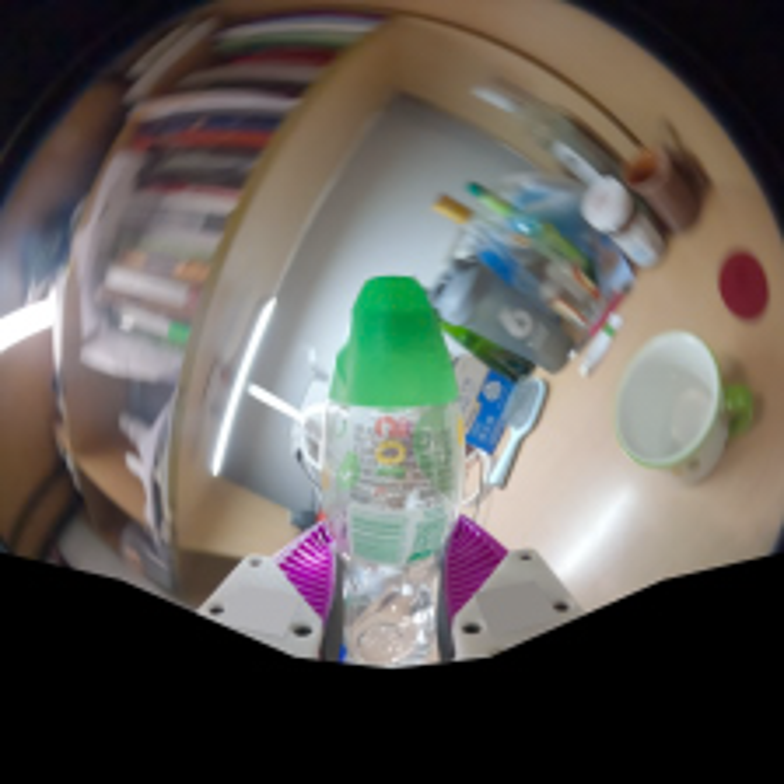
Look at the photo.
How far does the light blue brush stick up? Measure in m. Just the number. 0.023
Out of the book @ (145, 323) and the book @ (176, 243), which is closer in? book @ (176, 243)
